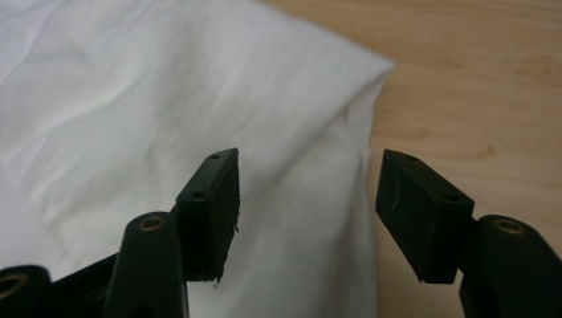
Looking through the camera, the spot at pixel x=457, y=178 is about 14.4 centimetres away.
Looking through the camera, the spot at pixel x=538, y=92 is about 16.3 centimetres away.
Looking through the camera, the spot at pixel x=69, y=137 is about 18.1 centimetres away.
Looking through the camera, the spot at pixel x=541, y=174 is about 14.0 centimetres away.
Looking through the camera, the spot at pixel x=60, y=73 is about 21.8 centimetres away.
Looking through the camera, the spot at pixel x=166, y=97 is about 19.3 centimetres away.
